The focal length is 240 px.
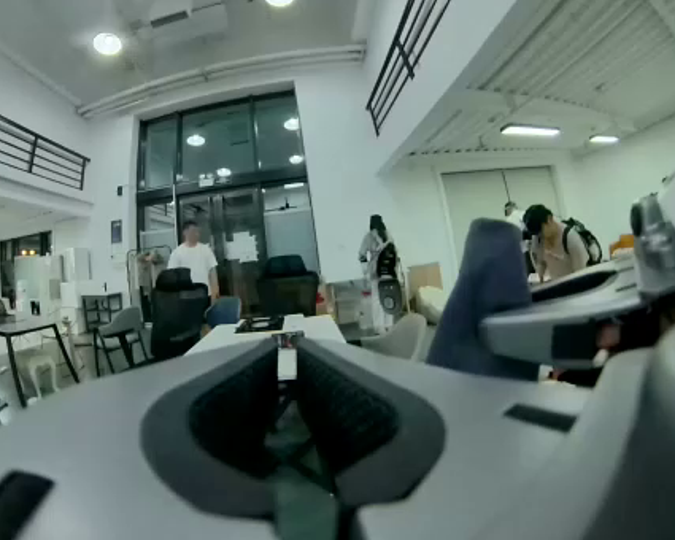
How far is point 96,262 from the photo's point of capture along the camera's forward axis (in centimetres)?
327.5

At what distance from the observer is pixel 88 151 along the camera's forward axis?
9.683 ft

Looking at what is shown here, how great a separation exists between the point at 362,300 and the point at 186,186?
374.0 centimetres

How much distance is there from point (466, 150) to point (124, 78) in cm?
725.7

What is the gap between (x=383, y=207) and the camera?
410.8 cm

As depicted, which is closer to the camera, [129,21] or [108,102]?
[129,21]

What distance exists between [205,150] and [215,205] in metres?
1.239

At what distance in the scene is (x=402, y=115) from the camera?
2.804 m

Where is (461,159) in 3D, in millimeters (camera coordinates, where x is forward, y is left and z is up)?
(4274, -2514, 2045)

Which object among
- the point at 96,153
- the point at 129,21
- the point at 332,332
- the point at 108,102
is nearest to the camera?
the point at 332,332

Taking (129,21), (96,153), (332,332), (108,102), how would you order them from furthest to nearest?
(96,153)
(108,102)
(129,21)
(332,332)

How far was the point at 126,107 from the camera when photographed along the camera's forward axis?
2922mm

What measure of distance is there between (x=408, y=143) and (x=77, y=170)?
6.192m

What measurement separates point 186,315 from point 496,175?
18.861ft

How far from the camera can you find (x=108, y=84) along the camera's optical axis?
2581 mm

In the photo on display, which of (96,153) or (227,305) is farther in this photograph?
(96,153)

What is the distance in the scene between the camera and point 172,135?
3.689 m

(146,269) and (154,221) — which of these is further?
(154,221)

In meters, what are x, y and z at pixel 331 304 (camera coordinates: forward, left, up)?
(3.514, 0.087, -0.494)

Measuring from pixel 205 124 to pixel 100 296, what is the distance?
13.492 feet

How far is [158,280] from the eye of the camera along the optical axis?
1550mm

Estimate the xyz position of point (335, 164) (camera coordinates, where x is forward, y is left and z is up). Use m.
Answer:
(3.954, -0.016, 1.841)

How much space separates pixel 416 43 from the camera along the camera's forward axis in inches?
80.82
